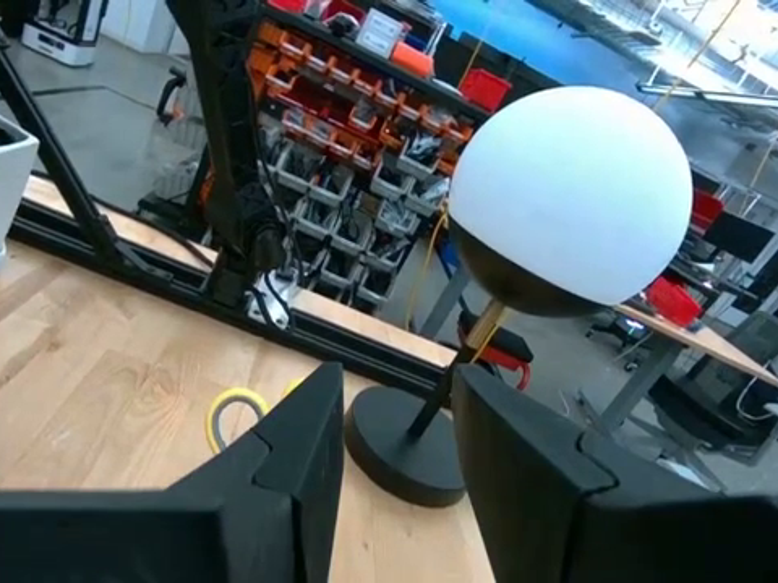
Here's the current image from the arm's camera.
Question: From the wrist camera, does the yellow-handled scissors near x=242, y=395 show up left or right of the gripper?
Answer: left

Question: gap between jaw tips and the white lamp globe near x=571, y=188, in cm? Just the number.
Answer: 34.6

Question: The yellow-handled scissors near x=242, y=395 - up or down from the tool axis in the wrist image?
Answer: down

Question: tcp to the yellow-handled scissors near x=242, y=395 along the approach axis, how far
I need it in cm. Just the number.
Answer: 36.5

